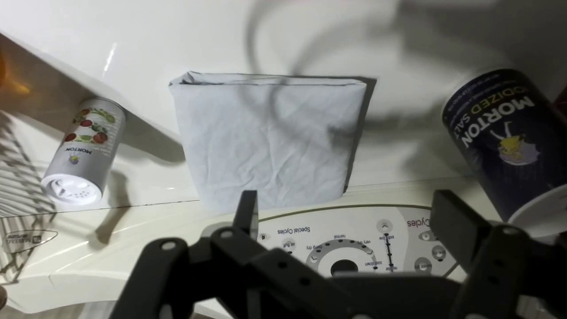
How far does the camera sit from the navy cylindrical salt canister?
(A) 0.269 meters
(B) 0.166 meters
A
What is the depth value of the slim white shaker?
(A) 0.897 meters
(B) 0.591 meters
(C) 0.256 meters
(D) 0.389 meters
C
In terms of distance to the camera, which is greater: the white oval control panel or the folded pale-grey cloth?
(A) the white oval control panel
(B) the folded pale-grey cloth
A
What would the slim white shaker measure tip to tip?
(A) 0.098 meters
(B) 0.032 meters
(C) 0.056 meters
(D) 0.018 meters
A
